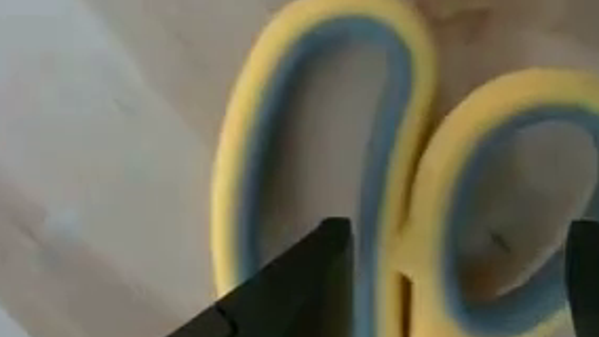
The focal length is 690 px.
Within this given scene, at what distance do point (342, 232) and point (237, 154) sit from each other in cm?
4.1

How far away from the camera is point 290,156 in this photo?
138 millimetres

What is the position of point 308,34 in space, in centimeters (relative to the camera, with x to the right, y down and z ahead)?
(0.2, -2.5, 12.9)

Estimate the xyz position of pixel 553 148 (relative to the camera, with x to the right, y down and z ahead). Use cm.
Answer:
(5.2, -0.4, 13.3)

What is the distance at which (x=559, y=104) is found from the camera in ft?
0.40

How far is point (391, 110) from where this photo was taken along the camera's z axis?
130 mm

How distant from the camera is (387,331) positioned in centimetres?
13.9

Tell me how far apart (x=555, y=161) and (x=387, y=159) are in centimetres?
3.5

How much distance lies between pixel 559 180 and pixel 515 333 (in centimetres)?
3.2

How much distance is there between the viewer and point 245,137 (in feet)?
0.44

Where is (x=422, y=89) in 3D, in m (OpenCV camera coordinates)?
(0.024, -0.015, 0.127)

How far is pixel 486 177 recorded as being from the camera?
13.3cm

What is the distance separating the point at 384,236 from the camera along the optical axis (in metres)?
0.13

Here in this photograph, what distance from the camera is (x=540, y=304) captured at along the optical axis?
133 millimetres

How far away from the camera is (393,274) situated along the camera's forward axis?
136 millimetres
